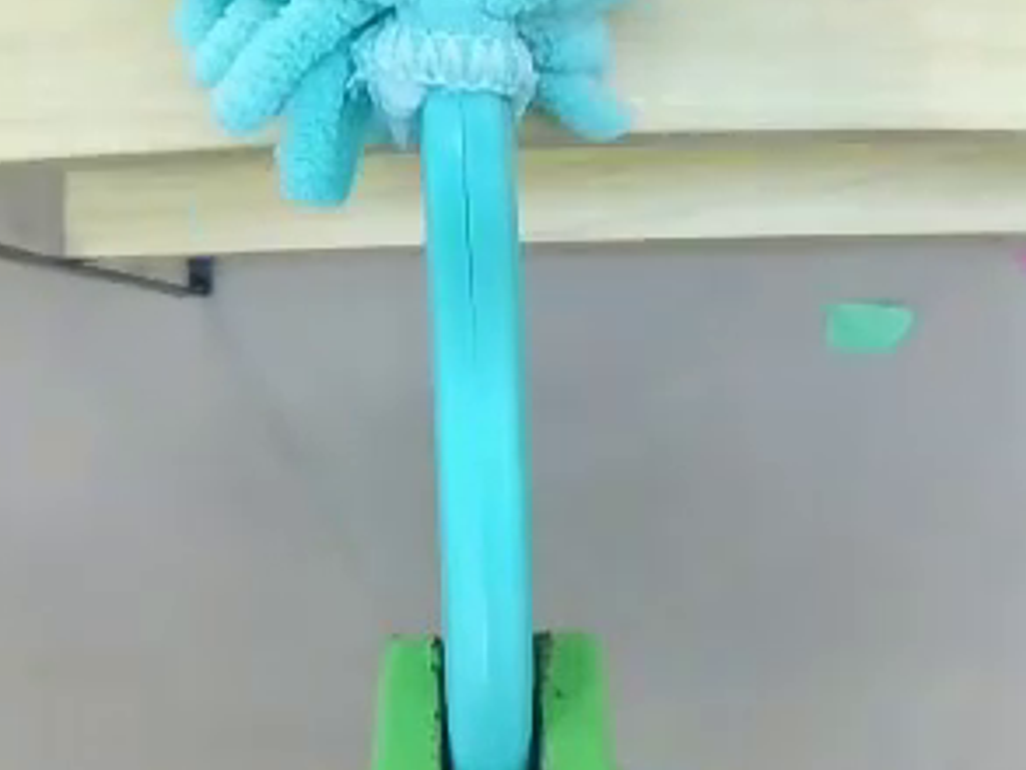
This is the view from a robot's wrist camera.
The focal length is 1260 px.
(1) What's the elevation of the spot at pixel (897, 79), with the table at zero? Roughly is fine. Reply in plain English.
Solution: Its height is 0 cm.
